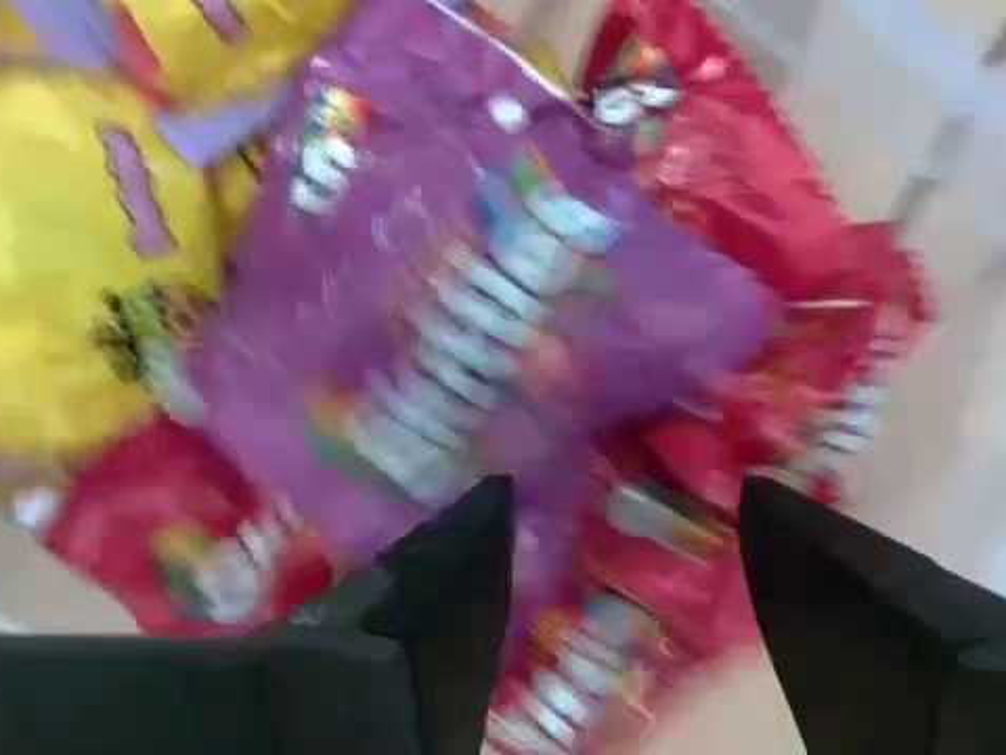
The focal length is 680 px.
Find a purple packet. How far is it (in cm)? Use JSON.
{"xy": [476, 311], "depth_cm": 12.6}
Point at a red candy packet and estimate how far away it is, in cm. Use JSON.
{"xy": [149, 500], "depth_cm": 13.8}
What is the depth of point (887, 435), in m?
0.22
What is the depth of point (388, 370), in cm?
13.0
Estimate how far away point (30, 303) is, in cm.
13.0
